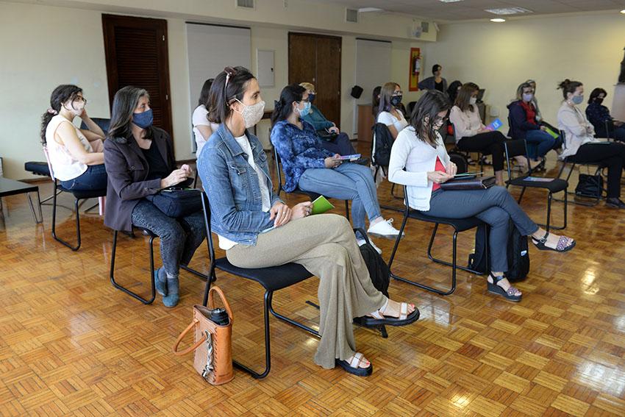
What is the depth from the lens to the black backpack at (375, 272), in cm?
258.8
